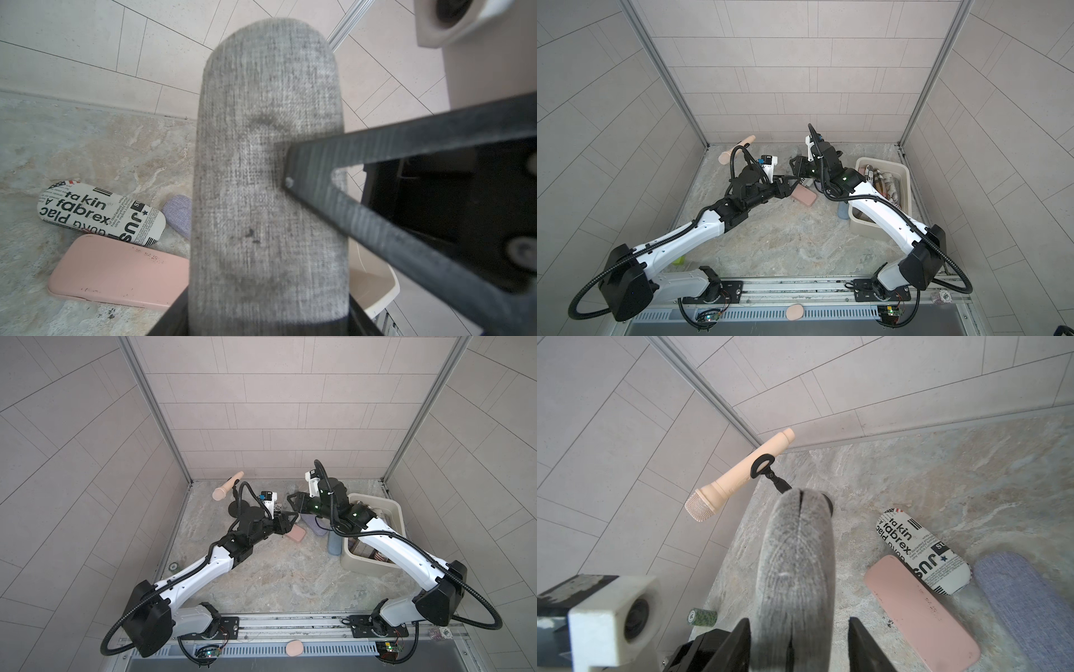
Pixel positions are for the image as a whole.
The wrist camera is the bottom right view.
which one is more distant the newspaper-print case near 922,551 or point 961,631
the newspaper-print case near 922,551
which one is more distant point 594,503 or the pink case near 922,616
point 594,503
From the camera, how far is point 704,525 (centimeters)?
approx. 68.2 centimeters
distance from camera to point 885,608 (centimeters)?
approx. 32.9 centimeters
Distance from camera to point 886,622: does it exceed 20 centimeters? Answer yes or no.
yes
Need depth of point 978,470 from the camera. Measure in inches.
approx. 14.9 inches
